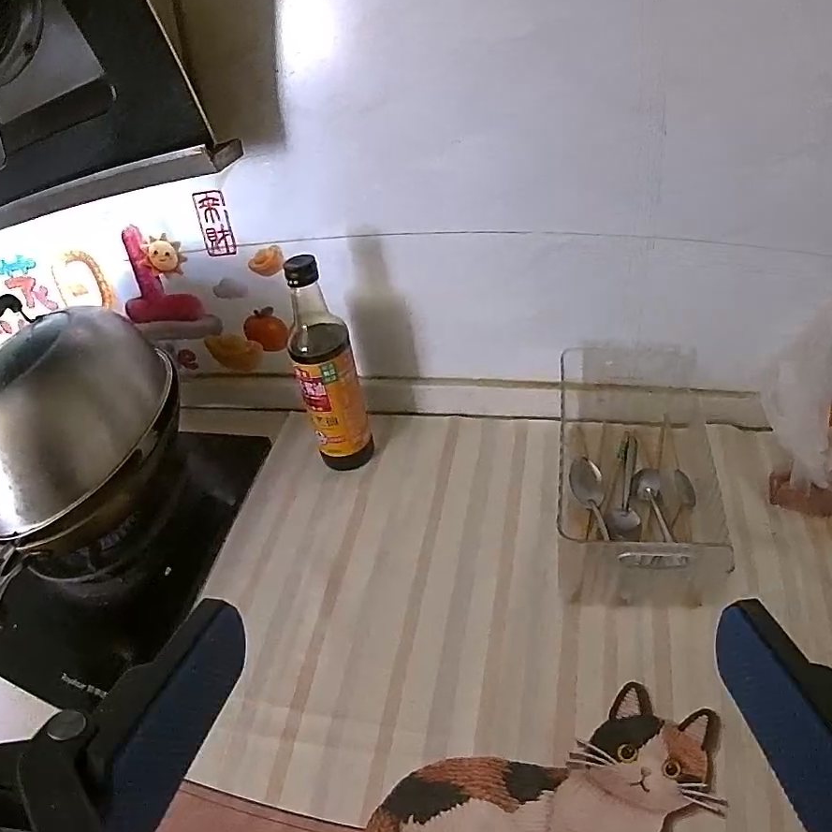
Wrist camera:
* **the soy sauce bottle at (327,381) real width (cm):** 6
* **the lidded steel wok at (55,423) z-depth (cm):** 42
